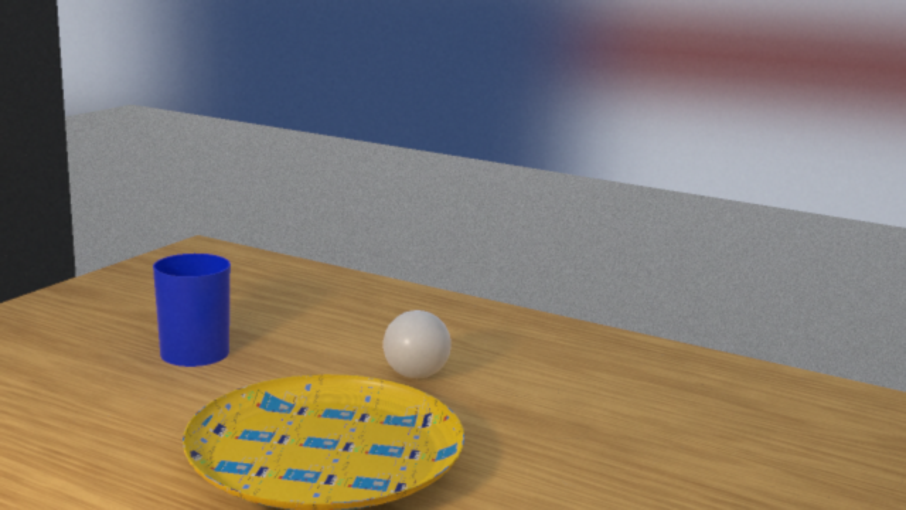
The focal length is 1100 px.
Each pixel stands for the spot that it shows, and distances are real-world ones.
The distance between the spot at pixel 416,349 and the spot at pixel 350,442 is 5.5 in.
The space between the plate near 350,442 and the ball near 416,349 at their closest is 1.6 in.
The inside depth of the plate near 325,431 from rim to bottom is 0.7 in.
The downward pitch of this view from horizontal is 18°.
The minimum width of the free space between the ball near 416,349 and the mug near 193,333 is 6.3 in.
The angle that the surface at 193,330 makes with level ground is 88°.
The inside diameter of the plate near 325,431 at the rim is 9.0 in.
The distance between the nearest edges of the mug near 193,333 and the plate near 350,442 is 4.4 in.
